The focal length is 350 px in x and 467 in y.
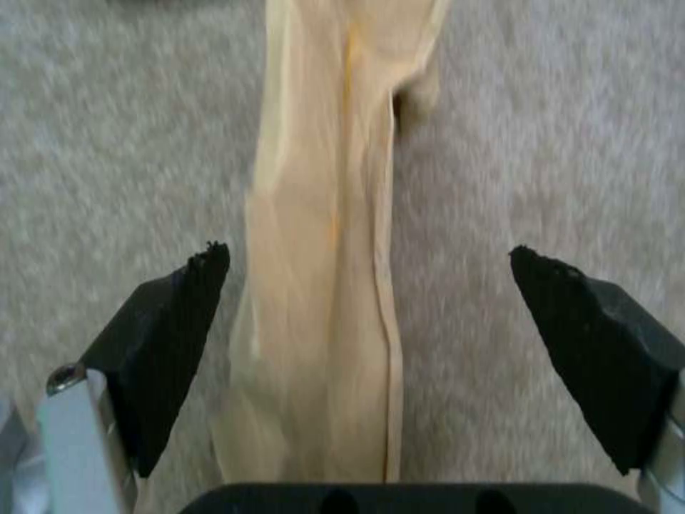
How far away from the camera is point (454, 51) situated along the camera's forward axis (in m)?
0.20

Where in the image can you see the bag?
(324, 250)

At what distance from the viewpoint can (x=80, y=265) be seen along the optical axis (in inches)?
5.49

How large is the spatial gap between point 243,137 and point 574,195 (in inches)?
6.87

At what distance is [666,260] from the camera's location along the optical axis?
177 millimetres

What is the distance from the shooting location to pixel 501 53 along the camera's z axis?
209mm

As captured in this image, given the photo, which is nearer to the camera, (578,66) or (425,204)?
(425,204)

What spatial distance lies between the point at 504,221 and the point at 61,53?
8.89 inches

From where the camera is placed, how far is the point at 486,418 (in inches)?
6.00

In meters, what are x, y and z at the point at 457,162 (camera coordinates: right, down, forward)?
(0.061, -0.038, 0.183)

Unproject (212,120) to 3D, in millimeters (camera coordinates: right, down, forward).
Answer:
(-62, -49, 166)

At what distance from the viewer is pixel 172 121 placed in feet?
0.53

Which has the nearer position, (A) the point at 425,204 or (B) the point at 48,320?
(B) the point at 48,320

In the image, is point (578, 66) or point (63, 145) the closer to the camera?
point (63, 145)

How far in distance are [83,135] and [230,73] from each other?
70mm

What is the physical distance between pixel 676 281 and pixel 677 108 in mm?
96

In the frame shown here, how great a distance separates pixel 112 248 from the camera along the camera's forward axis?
0.14 metres

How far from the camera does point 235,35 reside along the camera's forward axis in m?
0.18
